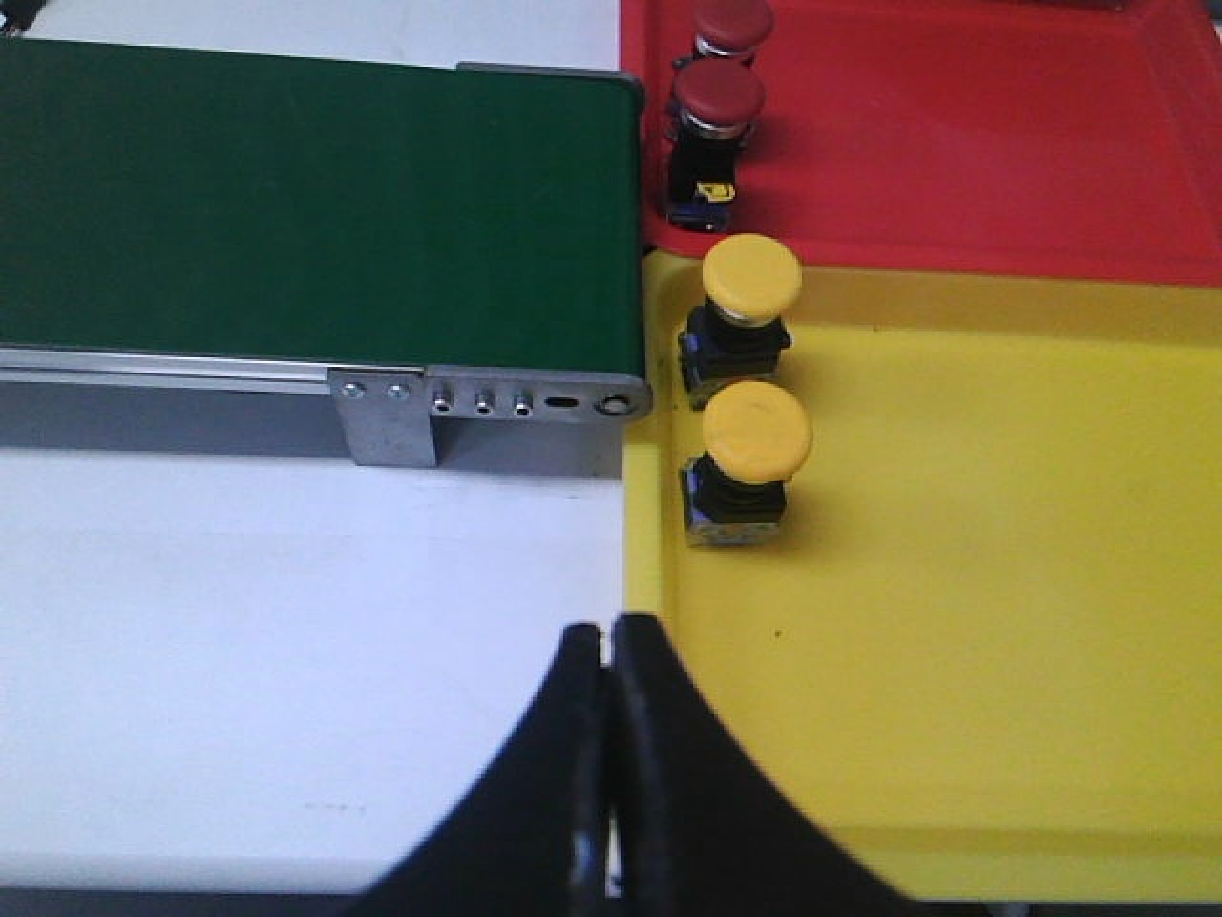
### I'm about to grab the yellow button near column 757, row 428. How wide is it, in m? Leave out the unit.
0.036

### gripper aperture needed for the red-capped button near column 718, row 90, in m? Leave out the unit.
0.037

### The yellow button near column 757, row 428 is how far from the camera, in m? Leave out the unit.
0.315

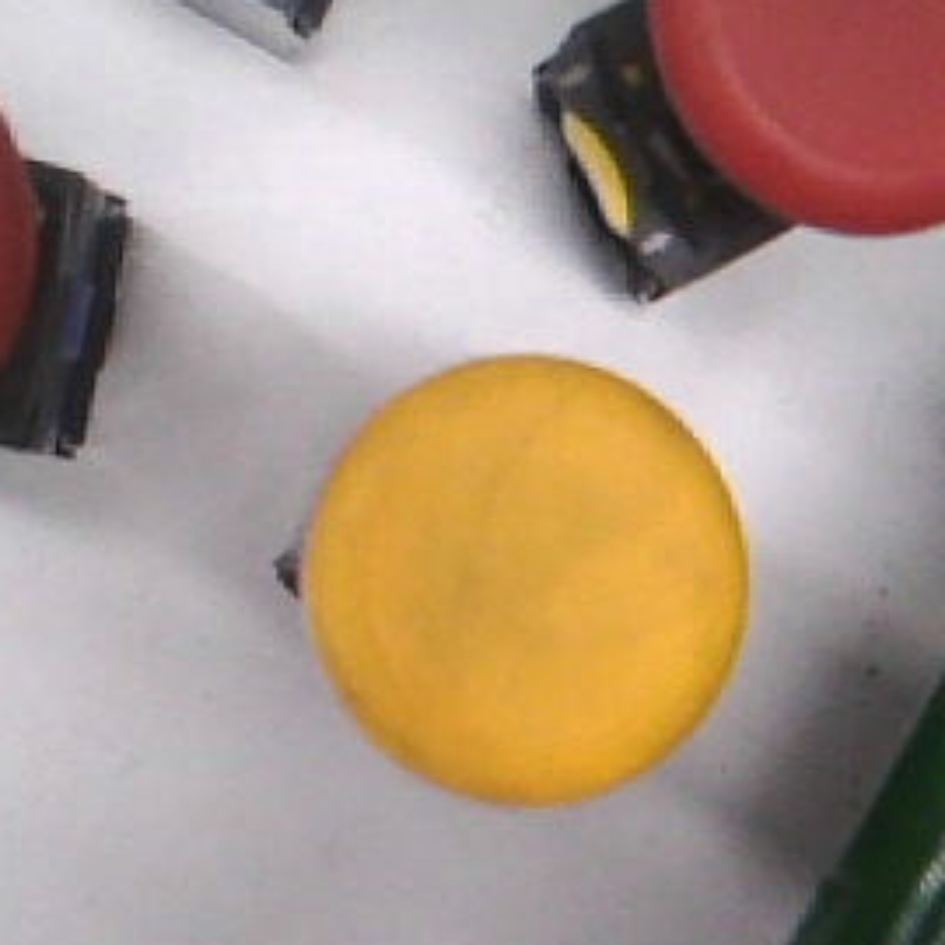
### The red button near column 866, row 82 is how far from the camera, in m? Leave out the unit.
0.146

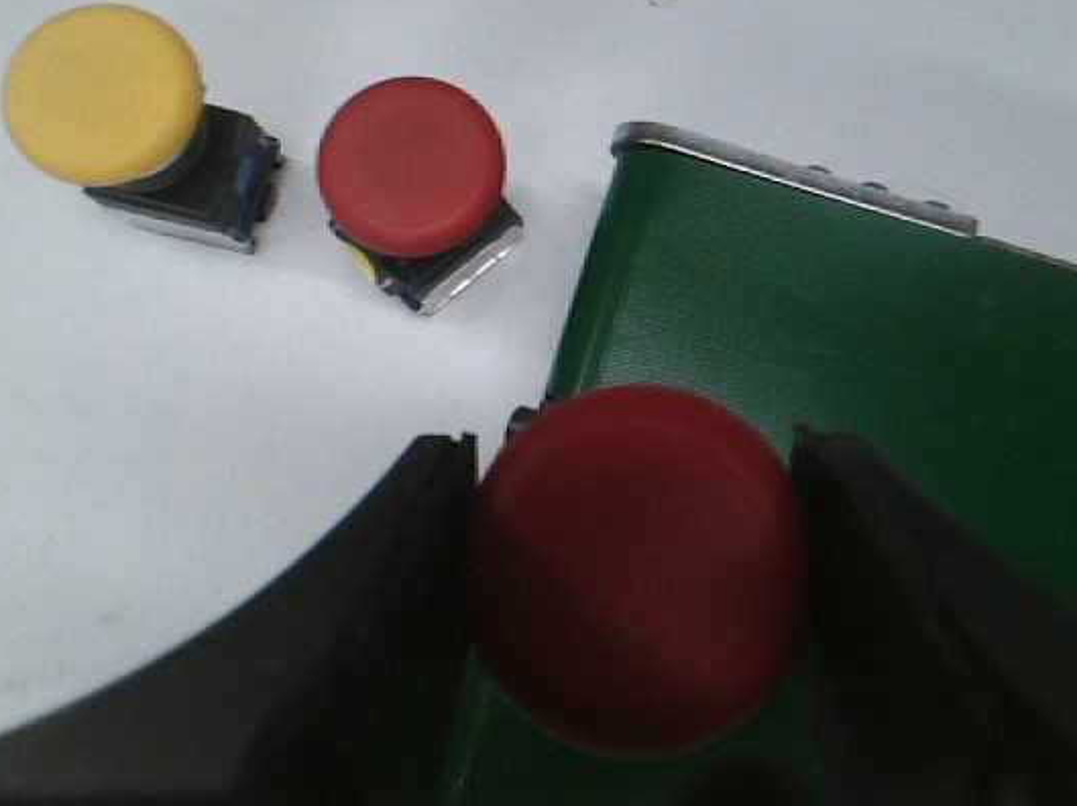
### The red button near column 410, row 159 is how far from the camera, in m? Leave out the unit.
0.206

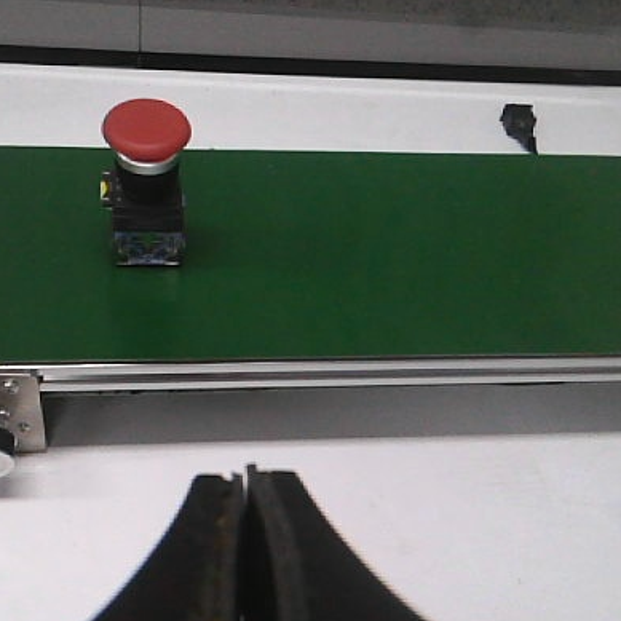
### The red button near column 149, row 131 is how far from the camera, in m? Leave out the unit.
0.333

